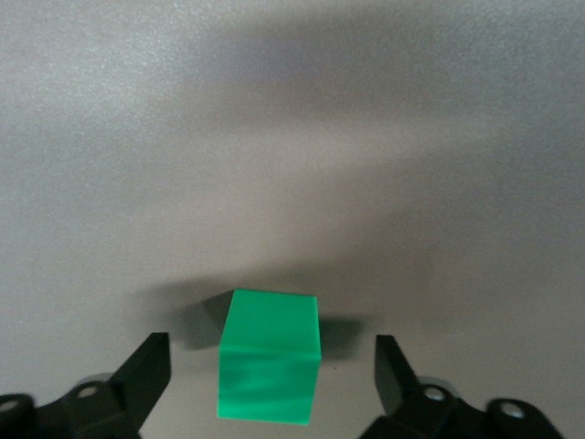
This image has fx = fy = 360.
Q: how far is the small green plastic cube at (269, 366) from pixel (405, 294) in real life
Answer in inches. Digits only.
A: 2.4
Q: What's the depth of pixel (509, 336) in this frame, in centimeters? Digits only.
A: 15.0
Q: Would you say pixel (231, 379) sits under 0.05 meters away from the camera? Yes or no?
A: no
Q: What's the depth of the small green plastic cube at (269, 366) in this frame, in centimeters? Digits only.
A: 11.8
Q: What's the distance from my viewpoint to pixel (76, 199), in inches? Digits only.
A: 5.0
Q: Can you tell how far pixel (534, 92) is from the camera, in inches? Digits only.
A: 4.4
